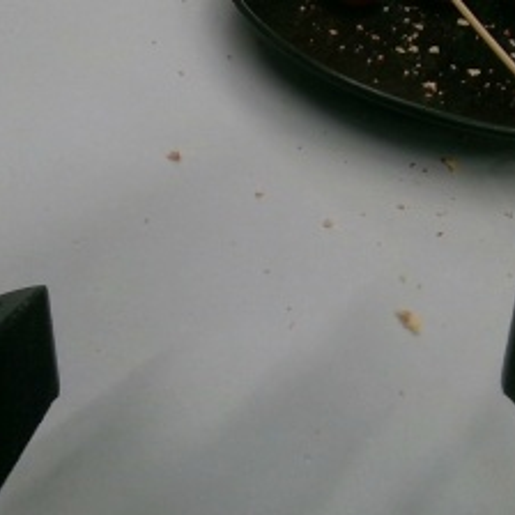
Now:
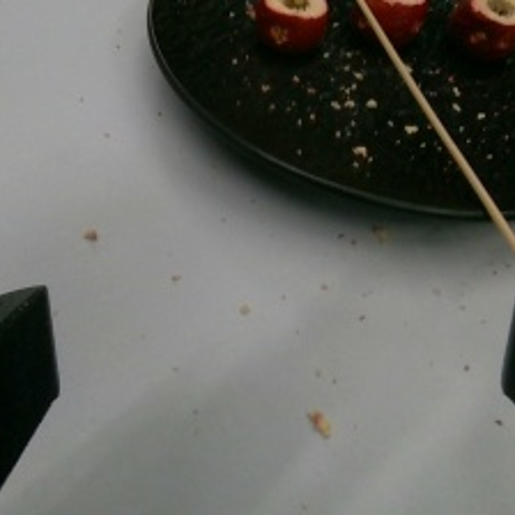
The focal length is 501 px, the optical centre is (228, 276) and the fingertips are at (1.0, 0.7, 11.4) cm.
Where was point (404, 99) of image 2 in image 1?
[463, 48]
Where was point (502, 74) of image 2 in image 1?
out of view
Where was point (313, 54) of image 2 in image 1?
[374, 7]
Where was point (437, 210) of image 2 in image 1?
[513, 129]
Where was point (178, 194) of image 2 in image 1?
[253, 124]
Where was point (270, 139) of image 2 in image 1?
[344, 69]
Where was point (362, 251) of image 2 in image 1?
[433, 178]
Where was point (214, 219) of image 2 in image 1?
[290, 147]
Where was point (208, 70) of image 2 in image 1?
[279, 12]
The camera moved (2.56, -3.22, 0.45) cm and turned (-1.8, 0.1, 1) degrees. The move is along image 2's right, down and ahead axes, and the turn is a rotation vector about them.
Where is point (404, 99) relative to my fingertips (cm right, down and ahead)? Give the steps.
Match in image 1: (463, 48)
Lens distortion: small
With the camera's turn undone = (463, 48) rotated by (1.8, -0.1, -1) degrees = (461, 25)
Shift in y = 25 − 99 = -74 px
Pixels from centre = 25 − 276 = -251 px
Depth = (focal length × move down − pixels from centre × move ahead) / shift = (501 × (-3.22) − (-251) × 0.45) / (-74) = (-1613.22 − (-112.95)) / (-74) = -1500.27 / (-74) = 20.3 cm
Right of the camera = (x − centre x) × depth / focal length = (404 − 228) × 20.3 / 501 = 7.1 cm
Down from the camera = (y − centre y) × depth / focal length = (99 − 276) × 20.3 / 501 = -7.2 cm
Offset = (right, down, depth) − fingertips = (7.1, -7.2, 20.3) − (1.0, 0.7, 11.4) = (6.1, -7.9, 8.9) cm
Would the fingertips close on that exact spot? no
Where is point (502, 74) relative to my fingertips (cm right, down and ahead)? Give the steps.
Match in image 1: out of view, so can't triangulate
Depth by eye ≈ 21.2 cm
Right of the camera = (x − centre x) × depth / focal length = (502 − 228) × 21.2 / 501 = 11.6 cm
Down from the camera = (y − centre y) × depth / focal length = (74 − 276) × 21.2 / 501 = -8.5 cm
Offset = (right, down, depth) − fingertips = (11.6, -8.5, 21.2) − (1.0, 0.7, 11.4) = (10.6, -9.2, 9.8) cm
Would the fingertips close on that exact spot? no
